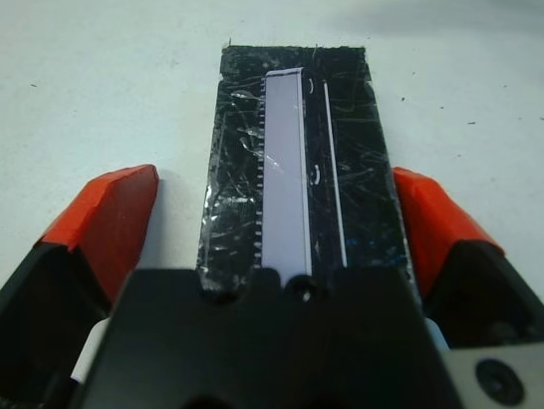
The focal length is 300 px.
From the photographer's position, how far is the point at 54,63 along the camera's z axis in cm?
16.2

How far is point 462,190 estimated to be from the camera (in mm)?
125

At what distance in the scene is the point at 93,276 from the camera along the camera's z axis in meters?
0.078

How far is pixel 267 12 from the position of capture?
0.192 m

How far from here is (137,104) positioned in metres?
0.147

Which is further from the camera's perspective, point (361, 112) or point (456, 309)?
point (361, 112)

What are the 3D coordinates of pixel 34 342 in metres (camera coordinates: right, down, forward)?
(-0.051, 0.030, 0.063)

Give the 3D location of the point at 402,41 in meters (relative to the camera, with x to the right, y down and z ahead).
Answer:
(0.077, -0.097, 0.178)

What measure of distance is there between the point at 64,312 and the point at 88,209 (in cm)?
2.6

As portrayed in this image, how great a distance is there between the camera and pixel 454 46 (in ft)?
0.581

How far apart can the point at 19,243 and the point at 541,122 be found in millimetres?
235

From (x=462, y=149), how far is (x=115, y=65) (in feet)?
0.596

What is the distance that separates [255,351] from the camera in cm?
4.7

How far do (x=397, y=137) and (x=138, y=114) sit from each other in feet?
0.403

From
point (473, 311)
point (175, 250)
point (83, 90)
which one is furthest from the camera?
point (83, 90)

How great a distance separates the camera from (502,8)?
7.93 inches

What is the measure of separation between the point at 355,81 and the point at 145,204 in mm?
94

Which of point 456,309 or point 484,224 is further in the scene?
point 484,224

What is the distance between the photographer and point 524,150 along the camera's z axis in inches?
5.40

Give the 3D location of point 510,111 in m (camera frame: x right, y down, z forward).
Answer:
(0.119, -0.046, 0.150)

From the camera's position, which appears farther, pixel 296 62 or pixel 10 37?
pixel 10 37

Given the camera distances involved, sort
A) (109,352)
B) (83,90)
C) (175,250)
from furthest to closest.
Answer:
(83,90), (175,250), (109,352)

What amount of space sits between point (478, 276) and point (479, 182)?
74 millimetres
